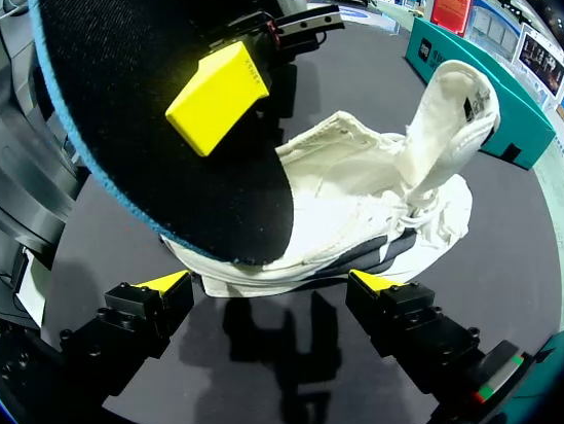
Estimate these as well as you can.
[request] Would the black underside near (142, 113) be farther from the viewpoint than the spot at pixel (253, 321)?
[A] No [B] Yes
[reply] [A] No
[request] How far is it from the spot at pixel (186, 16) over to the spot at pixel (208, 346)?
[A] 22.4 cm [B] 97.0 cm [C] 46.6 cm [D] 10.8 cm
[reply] [A] 22.4 cm
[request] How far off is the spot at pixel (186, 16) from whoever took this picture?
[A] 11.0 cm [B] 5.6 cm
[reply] [B] 5.6 cm
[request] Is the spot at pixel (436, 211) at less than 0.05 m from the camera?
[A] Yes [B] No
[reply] [B] No
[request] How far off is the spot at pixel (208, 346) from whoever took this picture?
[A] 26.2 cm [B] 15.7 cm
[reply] [B] 15.7 cm
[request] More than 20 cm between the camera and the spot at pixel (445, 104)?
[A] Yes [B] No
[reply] [B] No
